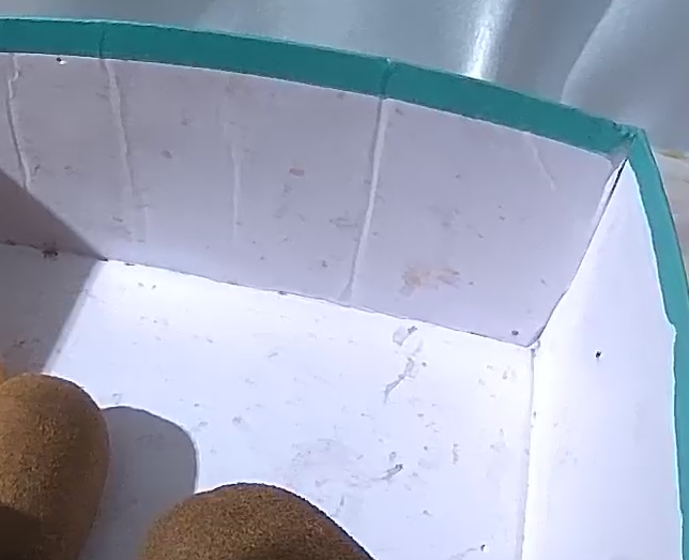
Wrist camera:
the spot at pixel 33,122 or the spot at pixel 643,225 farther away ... the spot at pixel 33,122
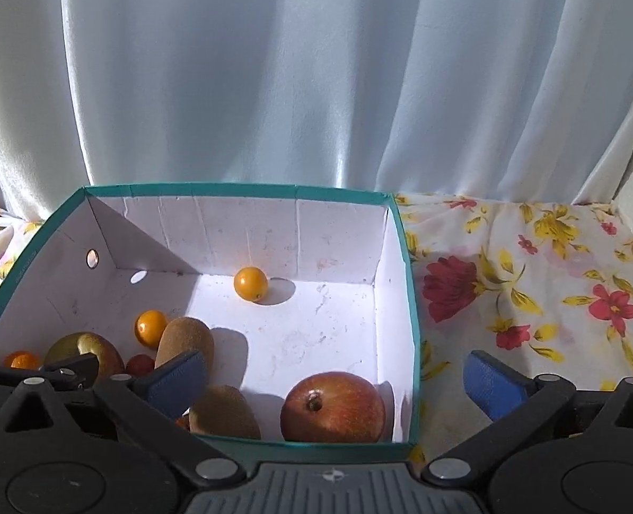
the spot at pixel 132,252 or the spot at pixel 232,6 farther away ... the spot at pixel 132,252
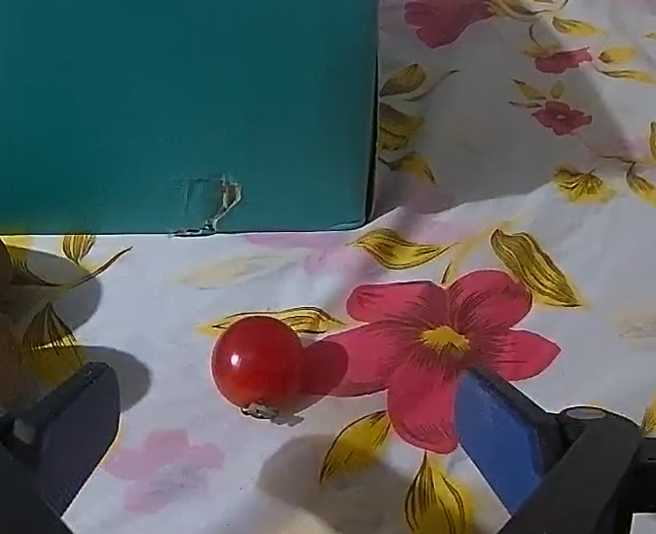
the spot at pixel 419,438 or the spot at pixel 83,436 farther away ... the spot at pixel 419,438
